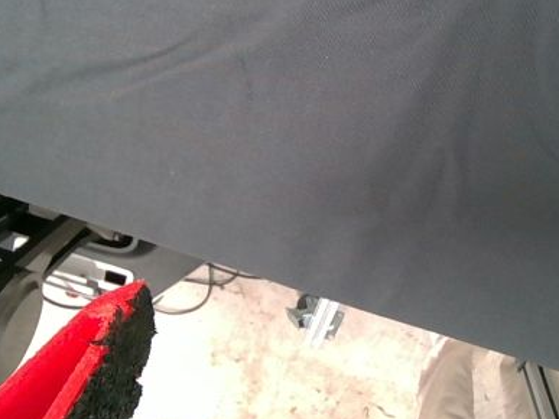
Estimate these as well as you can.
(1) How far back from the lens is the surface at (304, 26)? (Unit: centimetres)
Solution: 19.0cm
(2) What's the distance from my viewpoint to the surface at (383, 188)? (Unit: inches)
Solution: 8.6in
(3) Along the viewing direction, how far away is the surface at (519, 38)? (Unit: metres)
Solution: 0.181m
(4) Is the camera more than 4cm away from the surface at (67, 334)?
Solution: yes
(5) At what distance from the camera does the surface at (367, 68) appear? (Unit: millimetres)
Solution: 194mm
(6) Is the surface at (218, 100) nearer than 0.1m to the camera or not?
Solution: no
